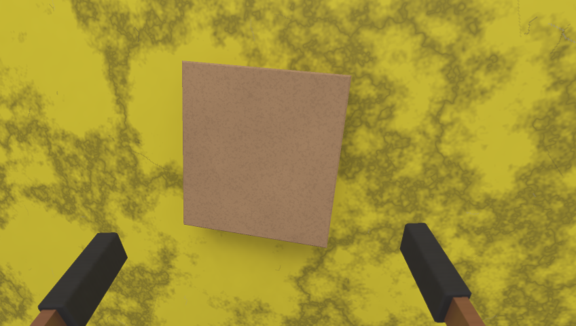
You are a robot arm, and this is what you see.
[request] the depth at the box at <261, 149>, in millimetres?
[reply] 141 mm
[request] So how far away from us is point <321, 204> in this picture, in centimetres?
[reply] 14.3 cm
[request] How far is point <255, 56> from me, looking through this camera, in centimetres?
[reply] 15.3 cm
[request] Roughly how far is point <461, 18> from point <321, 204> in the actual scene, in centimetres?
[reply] 11.1 cm
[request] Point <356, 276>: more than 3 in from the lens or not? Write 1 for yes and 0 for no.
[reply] 1
